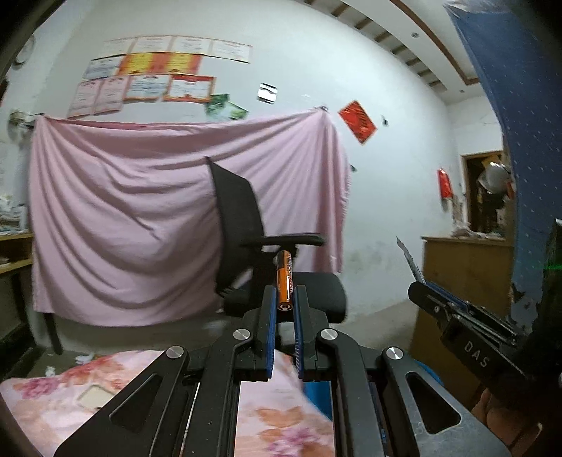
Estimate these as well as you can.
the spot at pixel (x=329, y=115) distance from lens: 1.30 meters
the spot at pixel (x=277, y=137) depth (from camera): 1.18 meters
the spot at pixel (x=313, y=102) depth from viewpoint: 1.31 meters
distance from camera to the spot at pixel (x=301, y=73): 1.26 meters
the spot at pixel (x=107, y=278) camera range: 0.76 meters
